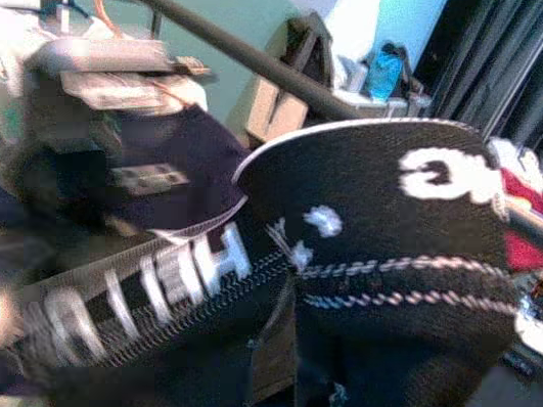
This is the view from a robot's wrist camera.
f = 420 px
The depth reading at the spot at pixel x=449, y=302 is 7 centimetres.
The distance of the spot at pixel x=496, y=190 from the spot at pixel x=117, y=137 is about 21 centimetres.
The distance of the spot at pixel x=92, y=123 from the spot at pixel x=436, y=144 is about 19 centimetres.
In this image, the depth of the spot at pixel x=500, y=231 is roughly 7 centimetres.
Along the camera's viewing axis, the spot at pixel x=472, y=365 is 7 centimetres out.
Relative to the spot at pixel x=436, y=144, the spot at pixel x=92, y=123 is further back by 15 centimetres.
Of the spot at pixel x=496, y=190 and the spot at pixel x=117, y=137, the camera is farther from the spot at pixel x=117, y=137.
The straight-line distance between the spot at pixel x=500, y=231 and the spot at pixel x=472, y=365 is 2 centimetres.
